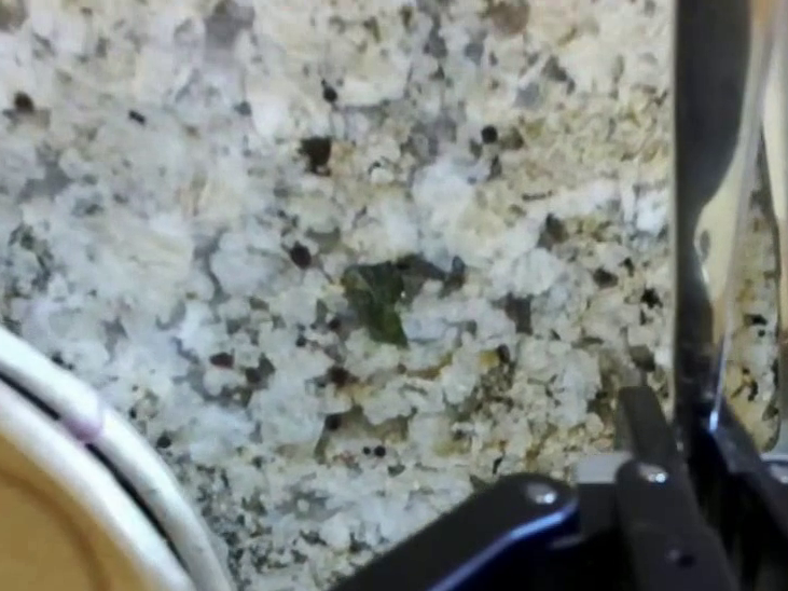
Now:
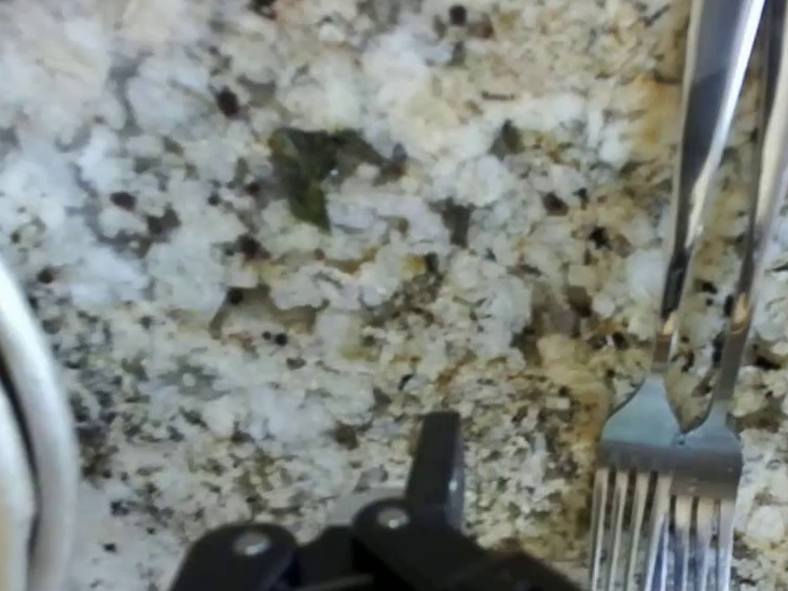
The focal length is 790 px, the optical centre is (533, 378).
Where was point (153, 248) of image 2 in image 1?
[254, 396]
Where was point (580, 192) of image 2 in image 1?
[625, 262]
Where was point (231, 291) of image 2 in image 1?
[328, 418]
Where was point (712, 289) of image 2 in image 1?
[761, 321]
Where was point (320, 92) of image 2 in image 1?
[380, 228]
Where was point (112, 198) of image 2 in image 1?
[212, 361]
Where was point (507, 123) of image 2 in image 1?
[549, 217]
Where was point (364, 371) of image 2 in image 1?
[459, 463]
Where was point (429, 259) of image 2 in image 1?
[500, 351]
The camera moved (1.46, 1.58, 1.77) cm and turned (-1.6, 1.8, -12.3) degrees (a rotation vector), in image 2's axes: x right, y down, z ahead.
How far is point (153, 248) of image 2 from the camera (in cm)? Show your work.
Same point in image 1: (254, 396)
Lens distortion: small
Without the rotation = (254, 396) rotated by (1.6, -1.8, 12.3) degrees = (231, 311)
Disparity in x = 231 - 153 = 78 px
Pixels from centre = 231 - 533 = -302 px
Depth = (focal length × move right - pixels from centre × move ahead) / disparity = (790 × 1.46 - (-302) × 1.77) / 78 = (1153.4 - (-534.54)) / 78 = 1687.94 / 78 = 21.6 cm
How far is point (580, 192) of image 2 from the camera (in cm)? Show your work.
Same point in image 1: (625, 262)
Lens distortion: small
Without the rotation = (625, 262) rotated by (1.6, -1.8, 12.3) degrees = (625, 260)
Disparity in y = 260 - 192 = 68 px
Pixels from centre = 260 - 378 = -118 px
Depth = (focal length × move down - pixels from centre × move ahead) / disparity = (790 × 1.58 - (-118) × 1.77) / 68 = (1248.2 - (-208.86)) / 68 = 1457.06 / 68 = 21.4 cm
